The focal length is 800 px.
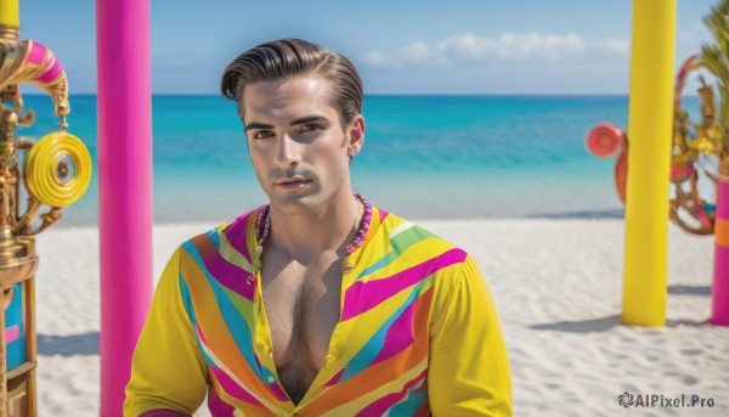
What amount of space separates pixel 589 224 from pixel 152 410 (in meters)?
12.5

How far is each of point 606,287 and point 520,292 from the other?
0.95 m

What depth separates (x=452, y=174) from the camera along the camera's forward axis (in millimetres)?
27297

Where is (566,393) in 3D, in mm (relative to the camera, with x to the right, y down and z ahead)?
(1246, 1137, 4926)

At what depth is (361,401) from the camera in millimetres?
1774

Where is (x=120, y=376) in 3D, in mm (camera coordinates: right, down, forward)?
(-1171, 806, 3844)

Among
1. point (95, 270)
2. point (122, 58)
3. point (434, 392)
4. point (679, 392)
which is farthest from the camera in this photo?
point (95, 270)

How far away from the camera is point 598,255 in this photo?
32.9 ft

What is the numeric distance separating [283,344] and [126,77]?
219cm

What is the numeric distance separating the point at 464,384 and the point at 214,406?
606mm

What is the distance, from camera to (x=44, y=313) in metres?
6.96

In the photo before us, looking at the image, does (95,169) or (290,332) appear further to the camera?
(95,169)

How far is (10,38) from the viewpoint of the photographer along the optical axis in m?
2.93

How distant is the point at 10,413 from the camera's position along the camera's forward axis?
313cm

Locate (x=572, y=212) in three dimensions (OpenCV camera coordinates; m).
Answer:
(4.49, 0.08, 17.22)

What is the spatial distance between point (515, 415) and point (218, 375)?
315 centimetres

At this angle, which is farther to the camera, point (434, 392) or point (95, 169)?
point (95, 169)

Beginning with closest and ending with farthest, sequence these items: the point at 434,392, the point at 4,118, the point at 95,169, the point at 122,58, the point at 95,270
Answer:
1. the point at 434,392
2. the point at 4,118
3. the point at 122,58
4. the point at 95,270
5. the point at 95,169

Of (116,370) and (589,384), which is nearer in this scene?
(116,370)

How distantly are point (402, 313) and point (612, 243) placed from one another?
1005 cm

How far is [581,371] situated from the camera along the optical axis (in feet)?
17.5

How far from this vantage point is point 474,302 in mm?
1786

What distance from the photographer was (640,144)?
6.02m
